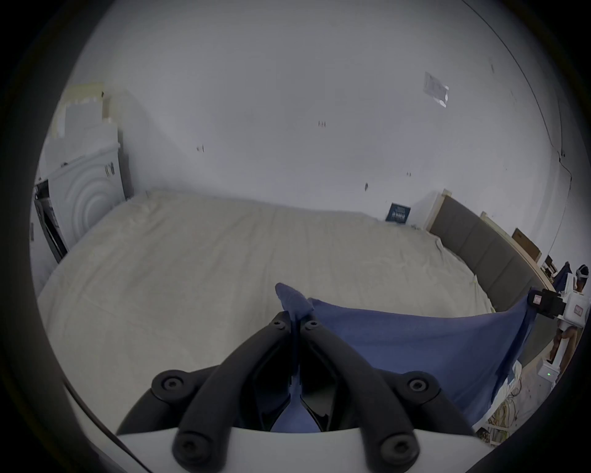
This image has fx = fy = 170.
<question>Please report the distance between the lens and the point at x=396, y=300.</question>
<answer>19 in.</answer>
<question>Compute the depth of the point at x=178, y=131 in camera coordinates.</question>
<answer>29 in.</answer>
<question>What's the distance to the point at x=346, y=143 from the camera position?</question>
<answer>32 in.</answer>
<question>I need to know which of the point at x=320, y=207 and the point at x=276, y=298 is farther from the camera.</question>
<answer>The point at x=320, y=207.</answer>
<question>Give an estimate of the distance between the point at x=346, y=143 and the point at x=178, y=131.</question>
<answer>37 in.</answer>
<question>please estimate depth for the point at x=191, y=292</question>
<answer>15 in.</answer>
